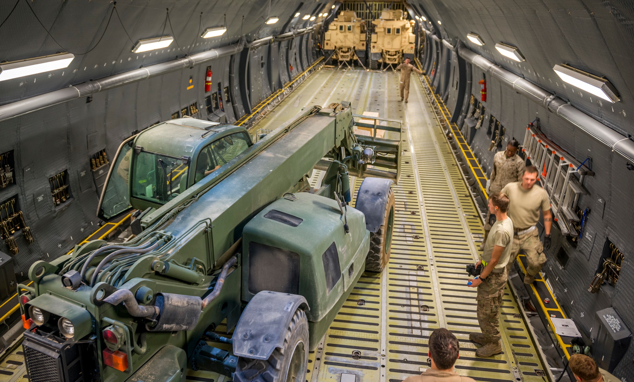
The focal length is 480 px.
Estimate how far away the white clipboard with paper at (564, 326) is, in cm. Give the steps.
Edge pixels: (550, 318), (581, 336)
True size ≈ 42.9 cm
Size in pixels = √((581 - 550)² + (336 - 318)²) = 36 px
Depth = focal length · true size / size in pixels = 480 · 42.9 / 36 = 572.0 cm
